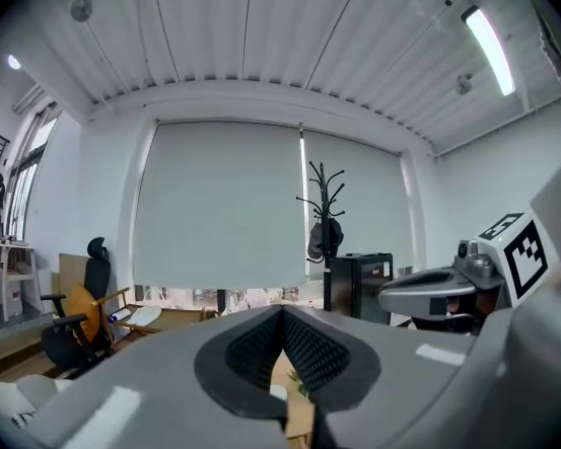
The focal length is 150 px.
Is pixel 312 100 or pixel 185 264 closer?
pixel 185 264

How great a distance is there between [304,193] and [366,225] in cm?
88.0

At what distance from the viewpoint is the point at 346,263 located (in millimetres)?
1038

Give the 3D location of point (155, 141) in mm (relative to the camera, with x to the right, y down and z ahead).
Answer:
(-1472, -996, 1401)

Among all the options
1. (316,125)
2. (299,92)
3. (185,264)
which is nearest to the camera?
(185,264)

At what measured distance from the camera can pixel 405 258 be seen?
71.97 inches

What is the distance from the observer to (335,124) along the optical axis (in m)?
1.76

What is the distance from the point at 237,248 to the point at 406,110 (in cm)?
295.3

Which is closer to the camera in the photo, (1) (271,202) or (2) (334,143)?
(1) (271,202)

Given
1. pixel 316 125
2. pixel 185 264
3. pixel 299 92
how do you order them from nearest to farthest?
pixel 185 264, pixel 299 92, pixel 316 125

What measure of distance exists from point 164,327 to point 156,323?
3.53 inches

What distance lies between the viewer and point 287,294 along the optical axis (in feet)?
5.05

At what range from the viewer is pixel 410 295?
114 millimetres

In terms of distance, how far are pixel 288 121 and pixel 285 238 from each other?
56.96 inches

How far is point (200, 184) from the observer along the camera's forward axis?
1.43m

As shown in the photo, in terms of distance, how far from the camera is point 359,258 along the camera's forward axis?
95.4cm

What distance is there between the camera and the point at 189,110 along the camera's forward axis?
141.4 centimetres

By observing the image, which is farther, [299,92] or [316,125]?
[316,125]

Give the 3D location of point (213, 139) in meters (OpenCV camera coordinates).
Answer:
(-0.754, -0.966, 1.537)

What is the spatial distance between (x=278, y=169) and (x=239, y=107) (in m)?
0.88

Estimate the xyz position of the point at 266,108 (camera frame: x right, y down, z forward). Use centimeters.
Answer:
(-16.9, -135.5, 155.6)

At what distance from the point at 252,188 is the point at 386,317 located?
1.69 metres

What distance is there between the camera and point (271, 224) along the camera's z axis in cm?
151.3
